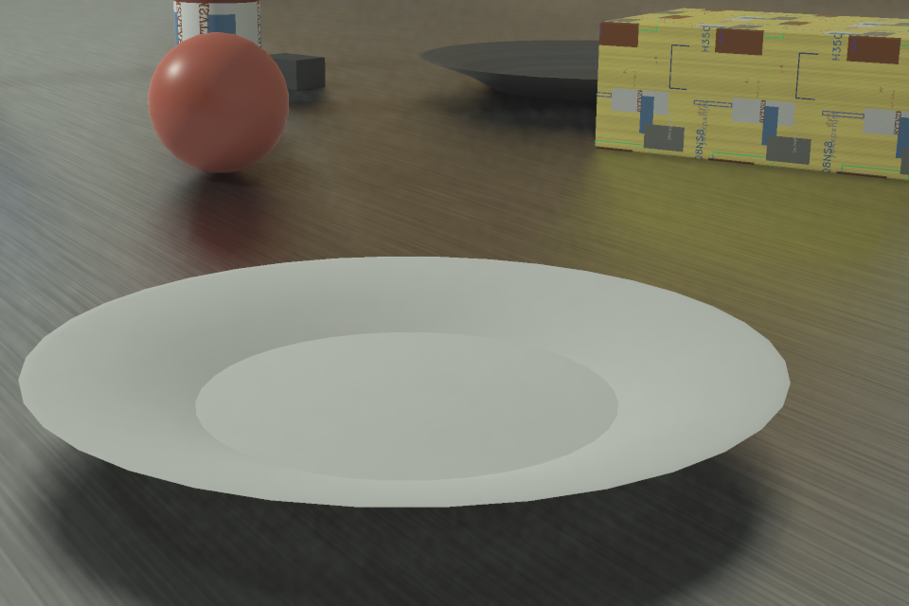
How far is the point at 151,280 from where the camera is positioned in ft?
1.548

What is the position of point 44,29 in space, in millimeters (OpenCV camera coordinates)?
(-413, -276, 1372)

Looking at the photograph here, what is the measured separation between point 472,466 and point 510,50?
2.622 feet

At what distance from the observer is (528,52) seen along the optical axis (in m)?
1.075

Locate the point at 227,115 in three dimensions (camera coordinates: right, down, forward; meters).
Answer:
(-0.104, -0.086, 0.623)

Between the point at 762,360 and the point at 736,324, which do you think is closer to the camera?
the point at 762,360

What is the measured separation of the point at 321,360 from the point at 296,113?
493 millimetres

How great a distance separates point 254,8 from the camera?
836 mm

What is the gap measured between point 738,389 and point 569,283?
0.323ft

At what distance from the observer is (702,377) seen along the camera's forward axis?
1.134 ft

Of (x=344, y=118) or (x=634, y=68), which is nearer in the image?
(x=634, y=68)

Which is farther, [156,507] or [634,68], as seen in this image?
[634,68]

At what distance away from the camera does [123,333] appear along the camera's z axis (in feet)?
1.214

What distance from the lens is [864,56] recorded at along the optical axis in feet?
2.149

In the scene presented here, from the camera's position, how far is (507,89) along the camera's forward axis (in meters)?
0.933

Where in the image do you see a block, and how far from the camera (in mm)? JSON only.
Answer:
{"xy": [301, 70], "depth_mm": 948}

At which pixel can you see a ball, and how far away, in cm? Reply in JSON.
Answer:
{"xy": [218, 102], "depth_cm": 62.0}

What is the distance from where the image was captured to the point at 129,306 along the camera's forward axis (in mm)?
387

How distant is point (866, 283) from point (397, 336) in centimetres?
18.0
